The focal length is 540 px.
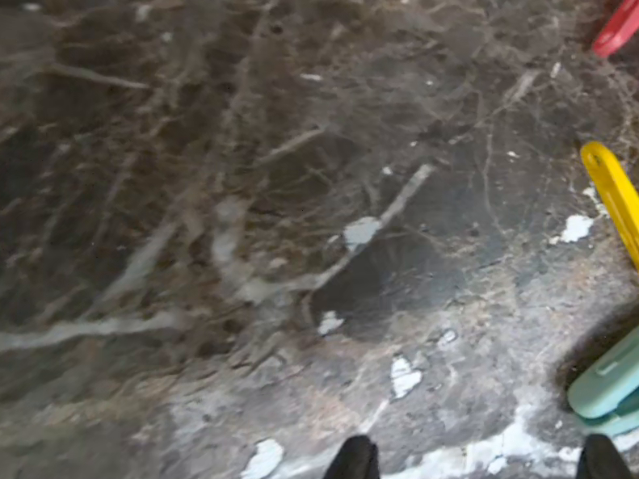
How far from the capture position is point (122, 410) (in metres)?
0.15

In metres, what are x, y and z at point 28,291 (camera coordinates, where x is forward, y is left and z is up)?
(0.140, 0.058, -0.009)

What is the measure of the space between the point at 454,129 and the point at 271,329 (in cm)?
6.6

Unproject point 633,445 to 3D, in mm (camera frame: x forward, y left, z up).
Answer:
(163, -100, -63)

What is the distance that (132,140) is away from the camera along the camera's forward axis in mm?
135

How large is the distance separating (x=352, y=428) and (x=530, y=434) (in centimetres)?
5.3

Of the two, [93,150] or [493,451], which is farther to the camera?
[493,451]

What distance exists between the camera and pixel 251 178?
13.8 centimetres

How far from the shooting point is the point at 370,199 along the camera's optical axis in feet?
0.46

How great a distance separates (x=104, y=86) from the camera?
0.13 metres

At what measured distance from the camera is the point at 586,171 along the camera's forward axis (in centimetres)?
14.5

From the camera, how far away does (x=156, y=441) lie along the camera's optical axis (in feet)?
0.49

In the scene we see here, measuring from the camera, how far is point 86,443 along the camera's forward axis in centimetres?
14.8

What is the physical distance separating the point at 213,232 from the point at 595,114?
107mm

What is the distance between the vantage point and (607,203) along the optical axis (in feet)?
0.47

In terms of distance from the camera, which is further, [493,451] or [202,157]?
[493,451]

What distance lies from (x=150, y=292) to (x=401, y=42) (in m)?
0.08

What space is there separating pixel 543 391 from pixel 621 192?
60mm

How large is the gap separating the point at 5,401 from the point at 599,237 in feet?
0.49

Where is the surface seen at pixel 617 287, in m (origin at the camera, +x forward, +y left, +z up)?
(0.153, -0.091, -0.015)
